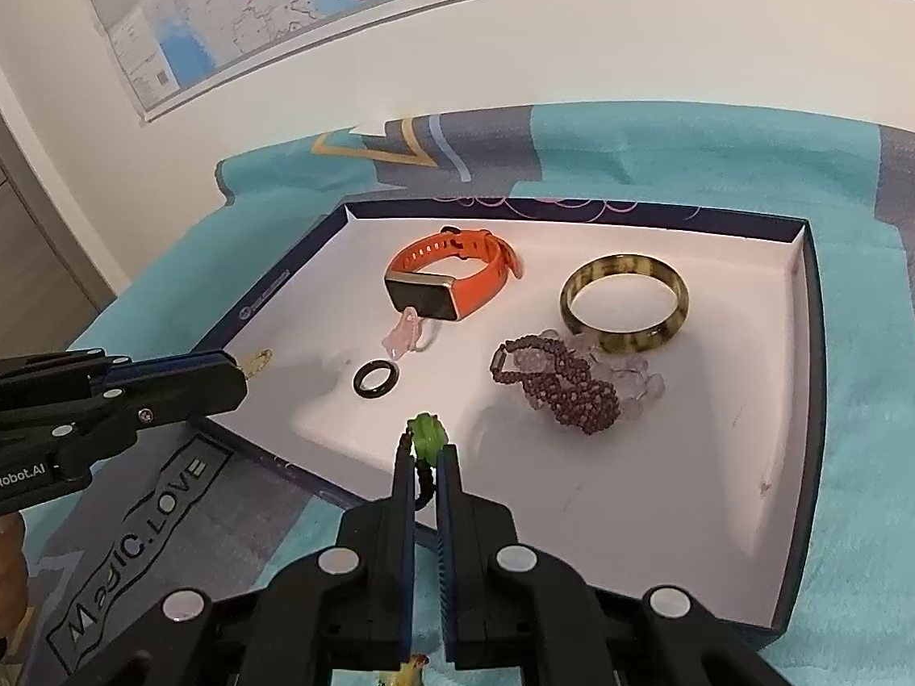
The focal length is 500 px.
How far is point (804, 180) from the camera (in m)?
0.23
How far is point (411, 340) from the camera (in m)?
0.25
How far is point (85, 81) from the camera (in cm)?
65.6
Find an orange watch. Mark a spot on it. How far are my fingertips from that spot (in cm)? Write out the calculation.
Where the fingertips would meet: at (424, 478), depth ≈ 12.9 cm
Orange watch: at (438, 296), depth ≈ 24.7 cm
Forward = object depth − fingertip depth = 24.7 − 12.9 = 11.8 cm
Right of the fingertips ≈ 0.8 cm
Down from the fingertips ≈ -5.9 cm
Distance = √(forward² + right² + down²) = √(11.8² + 0.8² + (-5.9)²) = 13.2 cm
